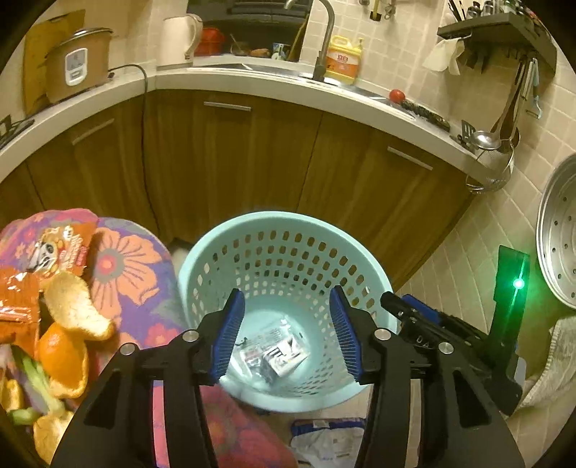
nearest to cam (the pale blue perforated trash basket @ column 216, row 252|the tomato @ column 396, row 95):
The pale blue perforated trash basket.
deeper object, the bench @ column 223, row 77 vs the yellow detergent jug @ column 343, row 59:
The yellow detergent jug.
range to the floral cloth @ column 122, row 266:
16 centimeters.
